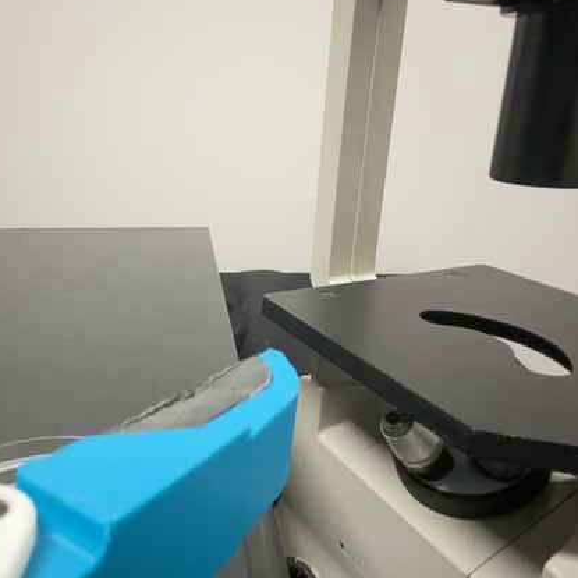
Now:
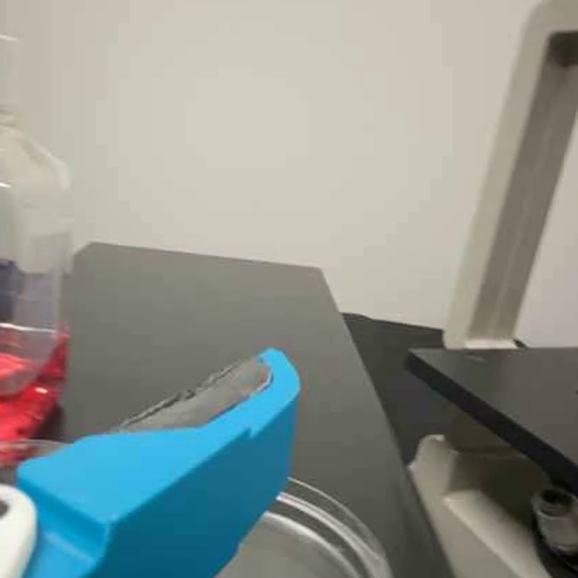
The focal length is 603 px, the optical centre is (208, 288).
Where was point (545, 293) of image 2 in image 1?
[445, 227]
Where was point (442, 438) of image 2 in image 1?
[309, 377]
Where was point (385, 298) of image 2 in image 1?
[297, 252]
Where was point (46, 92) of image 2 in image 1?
out of view
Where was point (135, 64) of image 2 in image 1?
[8, 40]
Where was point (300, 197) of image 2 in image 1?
[200, 161]
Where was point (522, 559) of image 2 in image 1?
[387, 482]
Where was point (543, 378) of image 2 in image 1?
[390, 304]
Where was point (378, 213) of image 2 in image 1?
[279, 169]
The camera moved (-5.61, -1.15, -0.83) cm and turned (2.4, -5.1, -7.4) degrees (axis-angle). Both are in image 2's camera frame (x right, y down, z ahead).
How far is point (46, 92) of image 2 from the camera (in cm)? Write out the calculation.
Match in image 1: out of view, so can't triangulate
Depth ≈ 103.3 cm
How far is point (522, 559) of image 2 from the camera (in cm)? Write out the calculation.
Match in image 1: (387, 482)
Lens distortion: small
With the camera's turn undone = (387, 482) rotated by (-2.4, 5.1, 7.4) degrees = (421, 543)
Parallax in x = 421 - 522 = -101 px
Pixels from centre = 421 - 208 = 213 px
Depth = (focal length · move right - pixels from centre · move ahead) / parallax = (603 · (-5.61) - 213 · (-0.83)) / (-101) = (-3382.83 - (-176.79)) / (-101) = -3206.04 / (-101) = 31.7 cm
